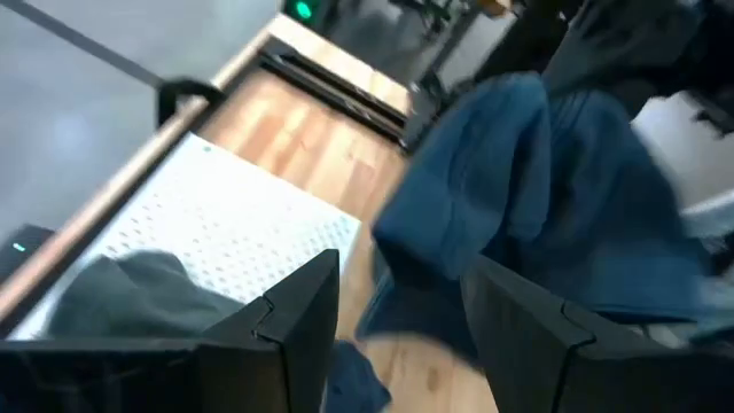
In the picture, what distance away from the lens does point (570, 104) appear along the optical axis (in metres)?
0.196

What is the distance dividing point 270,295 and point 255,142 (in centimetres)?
57.4

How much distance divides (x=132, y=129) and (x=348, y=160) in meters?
1.177

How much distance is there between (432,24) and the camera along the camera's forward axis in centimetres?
260.1

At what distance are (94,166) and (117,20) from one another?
0.802m

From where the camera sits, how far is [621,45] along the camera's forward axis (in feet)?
0.674

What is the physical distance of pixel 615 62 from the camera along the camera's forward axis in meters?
0.202

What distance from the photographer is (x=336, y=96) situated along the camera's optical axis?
2.391 feet

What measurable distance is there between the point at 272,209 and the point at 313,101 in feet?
1.215

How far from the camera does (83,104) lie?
1392 millimetres

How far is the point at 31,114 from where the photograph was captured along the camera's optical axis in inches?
50.99

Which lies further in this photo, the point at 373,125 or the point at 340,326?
the point at 373,125

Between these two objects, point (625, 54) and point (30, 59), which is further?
point (30, 59)

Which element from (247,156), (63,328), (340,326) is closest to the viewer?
(63,328)

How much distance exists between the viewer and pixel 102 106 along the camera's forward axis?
1.423 meters

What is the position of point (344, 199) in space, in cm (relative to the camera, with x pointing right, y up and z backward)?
(-4.2, 1.8, -63.1)

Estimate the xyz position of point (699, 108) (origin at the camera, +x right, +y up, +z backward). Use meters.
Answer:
(0.205, 0.063, -0.229)

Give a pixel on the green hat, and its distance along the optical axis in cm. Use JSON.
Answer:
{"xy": [127, 291], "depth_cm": 27.7}
